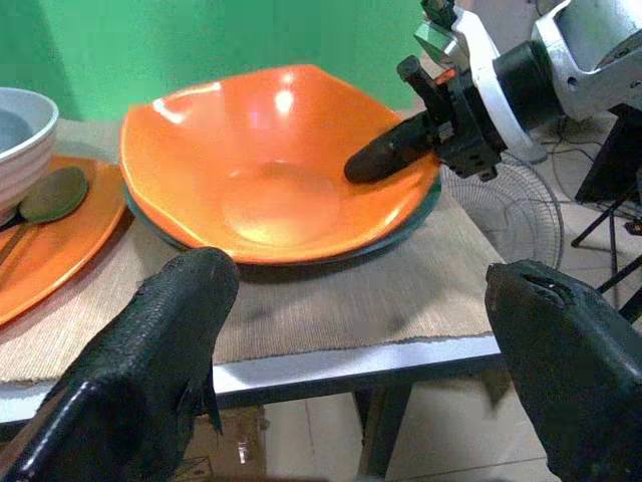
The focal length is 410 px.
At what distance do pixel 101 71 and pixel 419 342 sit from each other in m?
0.379

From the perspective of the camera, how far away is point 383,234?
229 mm

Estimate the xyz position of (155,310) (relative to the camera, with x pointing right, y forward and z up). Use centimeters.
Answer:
(-2.7, 6.6, -1.1)

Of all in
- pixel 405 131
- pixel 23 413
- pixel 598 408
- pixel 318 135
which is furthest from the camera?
pixel 318 135

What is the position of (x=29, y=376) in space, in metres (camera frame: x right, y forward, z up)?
(-0.138, 0.192, -0.062)

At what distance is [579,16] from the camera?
0.612 ft

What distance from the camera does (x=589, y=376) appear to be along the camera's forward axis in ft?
0.210

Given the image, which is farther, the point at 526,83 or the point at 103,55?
the point at 103,55

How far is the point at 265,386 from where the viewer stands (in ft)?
0.643

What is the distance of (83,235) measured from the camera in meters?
0.257

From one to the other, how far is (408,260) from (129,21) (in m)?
0.327

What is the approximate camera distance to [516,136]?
0.209m

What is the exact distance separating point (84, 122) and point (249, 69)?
0.172 m

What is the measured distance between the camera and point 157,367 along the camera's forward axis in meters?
0.061

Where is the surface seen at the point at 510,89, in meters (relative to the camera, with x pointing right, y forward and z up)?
(0.095, 0.206, 0.078)

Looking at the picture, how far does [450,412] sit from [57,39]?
2.886 feet

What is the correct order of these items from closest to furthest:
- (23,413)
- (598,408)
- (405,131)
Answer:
1. (598,408)
2. (23,413)
3. (405,131)

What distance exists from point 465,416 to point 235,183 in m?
0.766

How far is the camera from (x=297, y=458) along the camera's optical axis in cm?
77.4

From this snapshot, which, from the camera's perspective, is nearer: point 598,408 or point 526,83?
point 598,408

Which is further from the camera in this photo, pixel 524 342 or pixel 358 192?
pixel 358 192

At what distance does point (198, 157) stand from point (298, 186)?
0.075m

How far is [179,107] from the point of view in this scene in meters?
0.295
